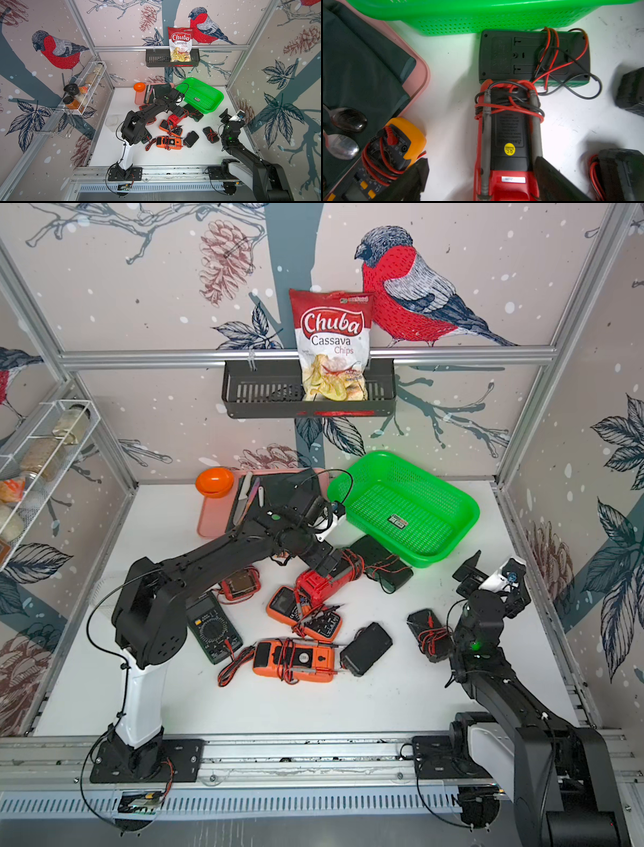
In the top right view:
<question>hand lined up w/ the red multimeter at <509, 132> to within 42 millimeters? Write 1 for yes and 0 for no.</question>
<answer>1</answer>
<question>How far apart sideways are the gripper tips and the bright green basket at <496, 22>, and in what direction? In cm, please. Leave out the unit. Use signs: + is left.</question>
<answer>-2.3</answer>
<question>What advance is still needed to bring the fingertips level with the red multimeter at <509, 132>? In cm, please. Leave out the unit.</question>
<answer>3.2</answer>
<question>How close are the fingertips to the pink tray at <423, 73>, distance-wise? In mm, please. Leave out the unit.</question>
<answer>176</answer>
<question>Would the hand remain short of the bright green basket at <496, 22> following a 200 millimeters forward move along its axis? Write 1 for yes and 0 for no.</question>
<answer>0</answer>
